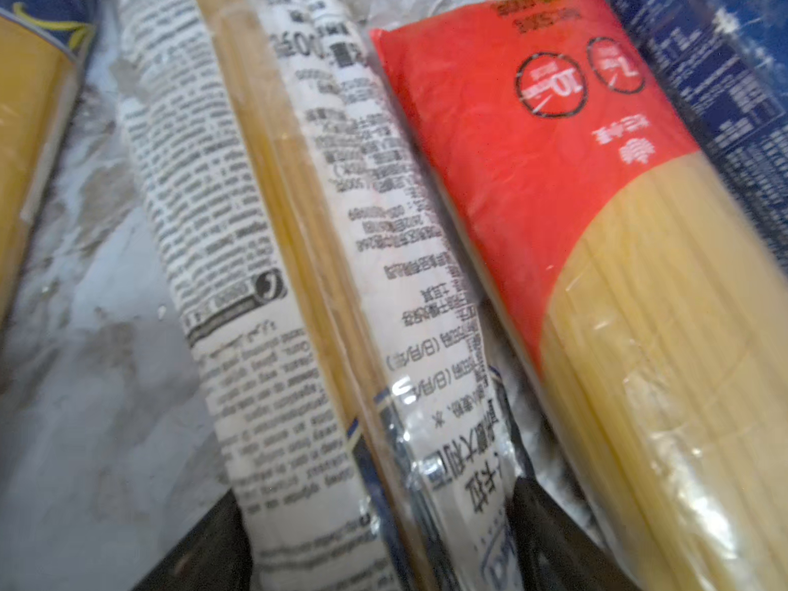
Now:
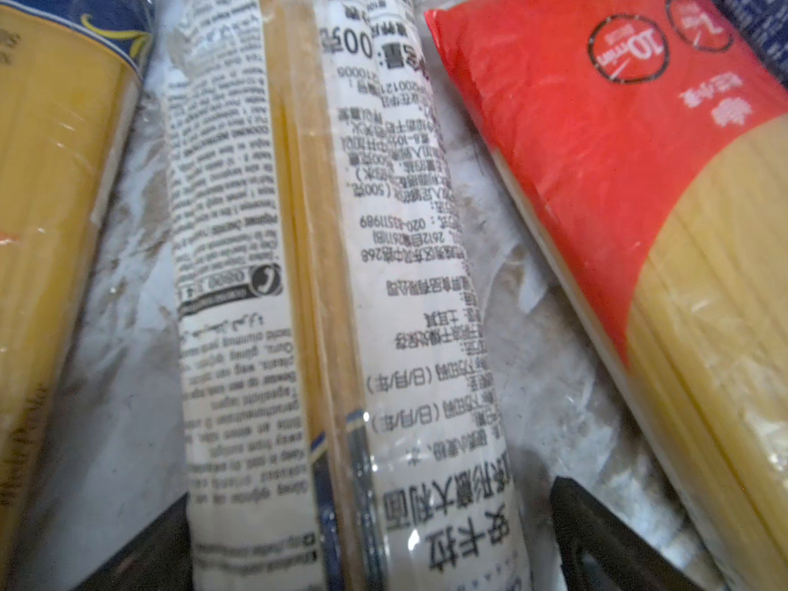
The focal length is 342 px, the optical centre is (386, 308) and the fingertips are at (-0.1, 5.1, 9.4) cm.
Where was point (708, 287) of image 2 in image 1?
[608, 309]
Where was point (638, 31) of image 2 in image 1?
[560, 69]
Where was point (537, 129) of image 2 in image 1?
[468, 154]
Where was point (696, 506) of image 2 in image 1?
[597, 506]
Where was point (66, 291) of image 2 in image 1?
out of view
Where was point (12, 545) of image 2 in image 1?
out of view
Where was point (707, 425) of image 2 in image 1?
[603, 434]
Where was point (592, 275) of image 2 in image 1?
[512, 293]
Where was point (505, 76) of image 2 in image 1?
[441, 101]
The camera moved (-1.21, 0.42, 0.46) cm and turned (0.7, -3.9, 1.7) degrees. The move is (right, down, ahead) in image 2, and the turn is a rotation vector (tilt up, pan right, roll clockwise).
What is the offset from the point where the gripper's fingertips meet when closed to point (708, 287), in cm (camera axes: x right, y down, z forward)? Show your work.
Match in image 1: (608, 309)
Lens distortion: small
With the camera's turn undone = (608, 309) rotated by (-0.7, 3.9, -1.7) degrees = (643, 306)
Disparity in x = 643 − 708 = -65 px
Pixels from centre = 643 − 386 = 257 px
Depth = (focal length × move right − pixels from centre × move ahead) ÷ disparity = (342 × (-1.21) − 257 × 0.46) ÷ (-65) = (-413.82 − 118.22) ÷ (-65) = -532.04 ÷ (-65) = 8.2 cm
Right of the camera = (x − centre x) × depth ÷ focal length = (708 − 386) × 8.2 ÷ 342 = 7.7 cm
Down from the camera = (y − centre y) × depth ÷ focal length = (287 − 308) × 8.2 ÷ 342 = -0.5 cm
Offset = (right, down, depth) − fingertips = (7.7, -0.5, 8.2) − (-0.1, 5.1, 9.4) = (7.8, -5.6, -1.2) cm
Would the fingertips close on that exact spot? no
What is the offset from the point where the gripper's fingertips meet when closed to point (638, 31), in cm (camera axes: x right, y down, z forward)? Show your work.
Match in image 1: (560, 69)
Lens distortion: small
With the camera's turn undone = (560, 69) rotated by (-0.7, 3.9, -1.7) degrees = (581, 61)
Disparity in x = 581 − 638 = -57 px
Pixels from centre = 581 − 386 = 195 px
Depth = (focal length × move right − pixels from centre × move ahead) ÷ disparity = (342 × (-1.21) − 195 × 0.46) ÷ (-57) = (-413.82 − 89.7) ÷ (-57) = -503.52 ÷ (-57) = 8.8 cm
Right of the camera ≈ 6.5 cm
Down from the camera ≈ -6.7 cm
Offset = (right, down, depth) − fingertips = (6.5, -6.7, 8.8) − (-0.1, 5.1, 9.4) = (6.6, -11.8, -0.6) cm
Would the fingertips close on that exact spot? no
